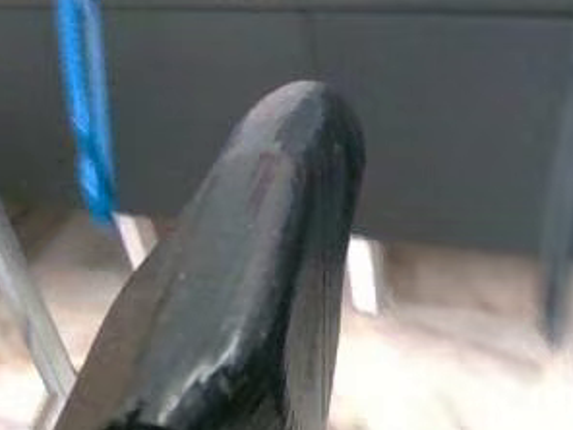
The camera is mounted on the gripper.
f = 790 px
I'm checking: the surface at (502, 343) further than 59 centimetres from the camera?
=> yes
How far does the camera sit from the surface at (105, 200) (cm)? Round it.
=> 37 centimetres or so.
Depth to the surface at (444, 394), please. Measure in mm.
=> I'd say 1075 millimetres.
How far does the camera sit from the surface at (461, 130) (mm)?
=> About 863 millimetres from the camera.
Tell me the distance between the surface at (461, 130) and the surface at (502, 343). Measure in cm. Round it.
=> Looks like 41 centimetres.
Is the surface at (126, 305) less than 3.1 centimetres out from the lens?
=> no
